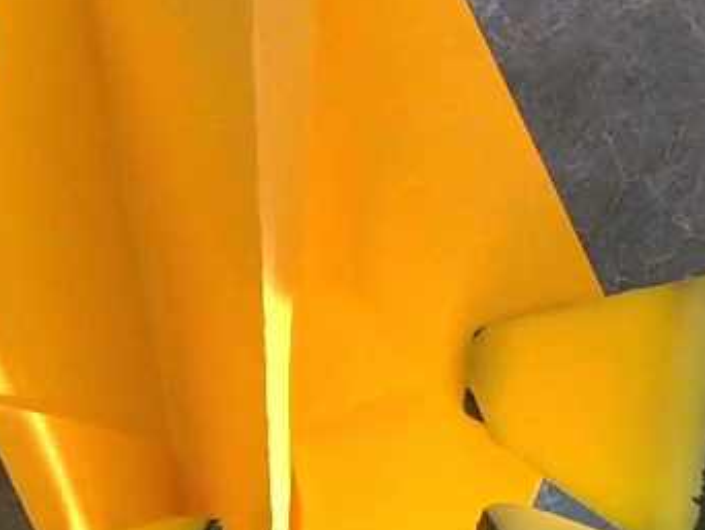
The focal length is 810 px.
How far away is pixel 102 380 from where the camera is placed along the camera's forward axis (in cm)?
12.7

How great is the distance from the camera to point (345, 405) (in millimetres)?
147

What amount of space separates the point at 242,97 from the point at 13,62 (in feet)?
0.116

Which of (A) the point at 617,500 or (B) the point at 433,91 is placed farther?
(B) the point at 433,91

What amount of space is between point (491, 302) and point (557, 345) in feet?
0.159

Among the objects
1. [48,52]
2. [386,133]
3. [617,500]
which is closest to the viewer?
[617,500]

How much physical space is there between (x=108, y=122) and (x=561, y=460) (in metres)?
0.086

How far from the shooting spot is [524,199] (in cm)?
17.0

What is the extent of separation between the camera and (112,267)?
5.04 inches

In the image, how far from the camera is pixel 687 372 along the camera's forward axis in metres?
0.099

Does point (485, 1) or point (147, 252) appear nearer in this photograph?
point (147, 252)

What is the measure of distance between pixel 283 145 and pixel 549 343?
54 mm

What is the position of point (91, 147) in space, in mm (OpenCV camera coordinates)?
(-42, -19, 128)

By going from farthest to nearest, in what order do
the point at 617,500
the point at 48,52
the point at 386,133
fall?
the point at 386,133 → the point at 48,52 → the point at 617,500

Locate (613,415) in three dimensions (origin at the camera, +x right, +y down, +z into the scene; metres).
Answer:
(0.034, 0.019, 0.105)

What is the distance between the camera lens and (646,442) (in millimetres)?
101

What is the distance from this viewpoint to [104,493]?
125 millimetres

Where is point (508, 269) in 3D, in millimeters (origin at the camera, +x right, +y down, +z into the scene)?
(32, 1, 166)

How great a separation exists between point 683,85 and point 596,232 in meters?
0.047

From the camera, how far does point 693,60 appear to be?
0.199m

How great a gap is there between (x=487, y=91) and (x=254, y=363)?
0.078m

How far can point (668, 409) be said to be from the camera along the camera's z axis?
9.9cm
